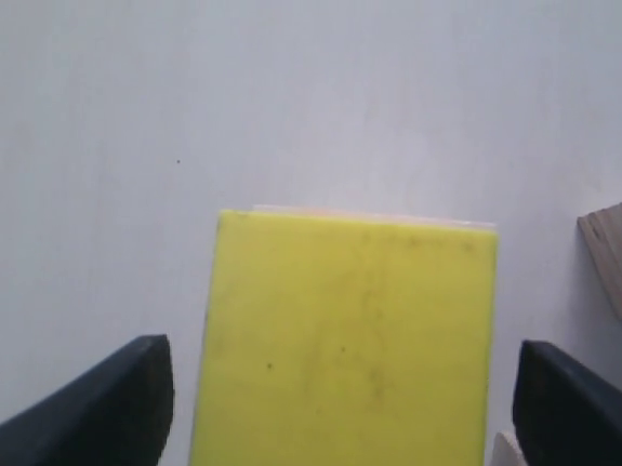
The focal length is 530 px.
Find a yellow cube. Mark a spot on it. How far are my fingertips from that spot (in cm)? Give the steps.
Where the fingertips would meet: at (351, 377), depth ≈ 12.0 cm
Yellow cube: at (344, 375), depth ≈ 10.9 cm
Ahead = object depth - fingertip depth = 10.9 - 12.0 = -1.1 cm
Right of the fingertips ≈ -0.2 cm
Down from the fingertips ≈ -0.3 cm
Total distance = √(ahead² + right² + down²) = √((-1.1)² + (-0.2)² + (-0.3)²) = 1.2 cm
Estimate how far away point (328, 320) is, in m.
0.11
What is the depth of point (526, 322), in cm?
24.2
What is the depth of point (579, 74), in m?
0.25
